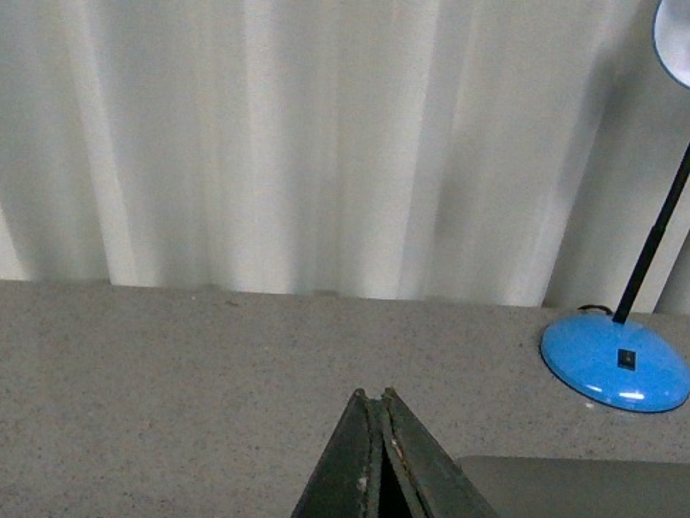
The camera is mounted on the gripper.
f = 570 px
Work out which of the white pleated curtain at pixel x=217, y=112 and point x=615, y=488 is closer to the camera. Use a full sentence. Between the white pleated curtain at pixel x=217, y=112 and point x=615, y=488, the one more in the foreground is point x=615, y=488.
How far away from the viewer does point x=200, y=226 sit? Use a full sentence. Looking through the camera, point x=200, y=226 is about 63.5 cm away.
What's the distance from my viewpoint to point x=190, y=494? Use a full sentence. The distance between the lens and point x=190, y=494 is 39.6 cm.
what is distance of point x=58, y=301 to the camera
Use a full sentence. Looking through the camera, point x=58, y=301 is about 60.1 cm away.
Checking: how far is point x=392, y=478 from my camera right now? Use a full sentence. In camera coordinates, point x=392, y=478 has a depth of 8.0 cm.
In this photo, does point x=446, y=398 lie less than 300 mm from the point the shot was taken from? No
